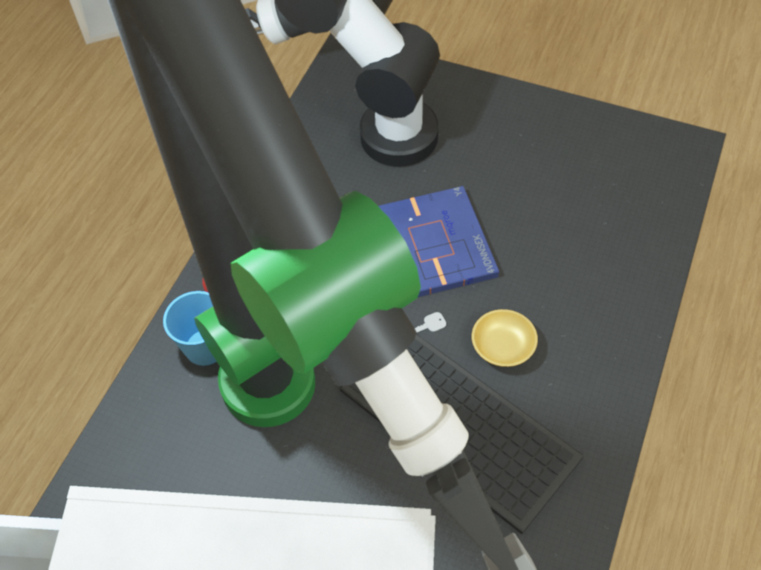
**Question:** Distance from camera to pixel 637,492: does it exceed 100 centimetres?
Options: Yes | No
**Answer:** Yes

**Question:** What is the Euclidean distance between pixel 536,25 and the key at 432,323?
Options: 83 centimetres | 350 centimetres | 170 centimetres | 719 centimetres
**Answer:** 170 centimetres

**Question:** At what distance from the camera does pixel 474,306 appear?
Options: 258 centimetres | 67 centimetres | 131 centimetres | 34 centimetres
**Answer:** 131 centimetres

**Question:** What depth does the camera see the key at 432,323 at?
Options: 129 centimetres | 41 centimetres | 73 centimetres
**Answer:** 129 centimetres

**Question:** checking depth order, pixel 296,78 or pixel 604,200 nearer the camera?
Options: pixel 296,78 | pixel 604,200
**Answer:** pixel 604,200

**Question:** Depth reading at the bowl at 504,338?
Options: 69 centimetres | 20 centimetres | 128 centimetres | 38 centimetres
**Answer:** 128 centimetres

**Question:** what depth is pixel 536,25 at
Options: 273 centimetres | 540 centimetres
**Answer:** 273 centimetres

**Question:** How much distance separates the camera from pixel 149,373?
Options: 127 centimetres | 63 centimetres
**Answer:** 127 centimetres

